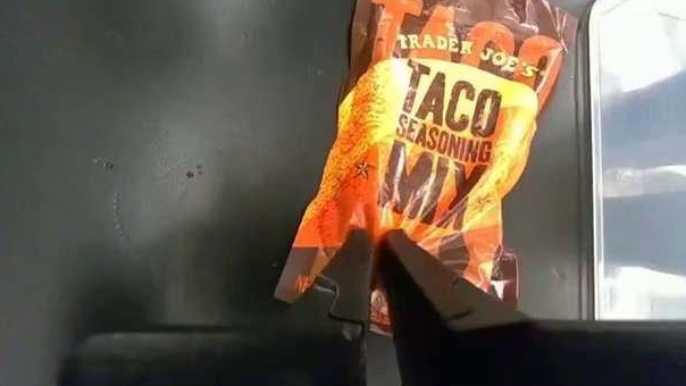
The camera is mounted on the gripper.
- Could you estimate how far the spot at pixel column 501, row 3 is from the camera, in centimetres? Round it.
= 13
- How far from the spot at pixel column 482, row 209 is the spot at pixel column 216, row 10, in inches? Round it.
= 4
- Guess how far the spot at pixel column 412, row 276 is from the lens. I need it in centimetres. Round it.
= 8
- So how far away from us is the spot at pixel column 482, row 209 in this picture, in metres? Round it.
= 0.11
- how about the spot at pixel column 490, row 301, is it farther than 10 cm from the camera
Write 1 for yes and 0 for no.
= 0
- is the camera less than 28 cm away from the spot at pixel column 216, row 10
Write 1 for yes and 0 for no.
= 1
